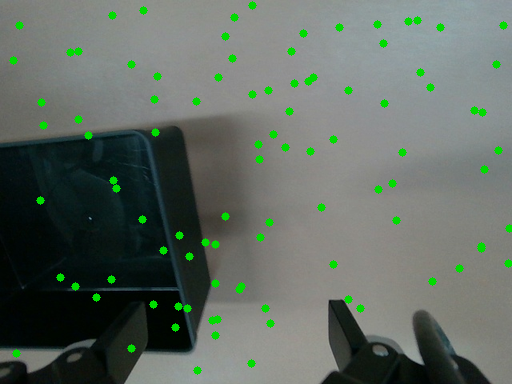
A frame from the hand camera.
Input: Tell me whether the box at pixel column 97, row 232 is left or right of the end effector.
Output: left
